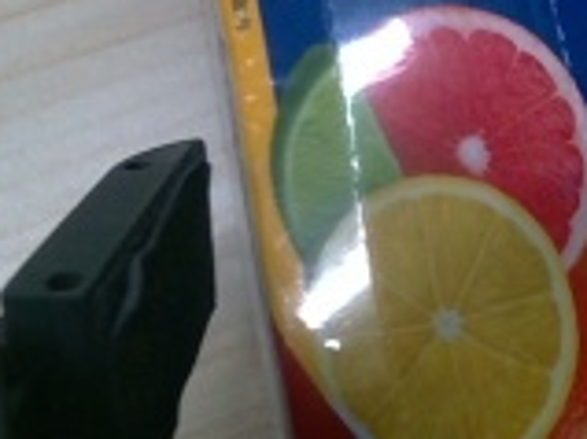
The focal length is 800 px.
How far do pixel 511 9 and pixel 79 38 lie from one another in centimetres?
8.1

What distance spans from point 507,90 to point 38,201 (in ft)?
0.273

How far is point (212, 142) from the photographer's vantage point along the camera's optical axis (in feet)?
0.455

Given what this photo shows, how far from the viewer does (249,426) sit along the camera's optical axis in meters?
0.135

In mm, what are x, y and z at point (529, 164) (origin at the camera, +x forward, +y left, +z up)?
(85, -26, 6)

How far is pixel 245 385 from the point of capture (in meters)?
0.135

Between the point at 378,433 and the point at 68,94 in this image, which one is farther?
the point at 68,94

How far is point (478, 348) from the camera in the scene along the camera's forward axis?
0.083m

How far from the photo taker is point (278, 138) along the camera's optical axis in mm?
85

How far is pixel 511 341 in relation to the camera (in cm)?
8.3

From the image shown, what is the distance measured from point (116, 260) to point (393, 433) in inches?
1.27

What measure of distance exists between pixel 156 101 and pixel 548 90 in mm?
74

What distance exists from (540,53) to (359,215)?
0.091 feet

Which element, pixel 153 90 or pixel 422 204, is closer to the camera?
pixel 422 204

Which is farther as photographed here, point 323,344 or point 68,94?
point 68,94

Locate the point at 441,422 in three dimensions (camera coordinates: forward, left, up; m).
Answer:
(0.082, -0.015, -0.020)

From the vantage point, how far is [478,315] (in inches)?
3.27

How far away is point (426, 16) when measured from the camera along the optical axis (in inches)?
3.38

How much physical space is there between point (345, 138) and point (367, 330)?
2.0 centimetres

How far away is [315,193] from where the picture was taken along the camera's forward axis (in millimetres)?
84

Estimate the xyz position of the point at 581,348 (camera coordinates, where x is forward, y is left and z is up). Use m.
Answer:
(0.084, -0.031, -0.014)
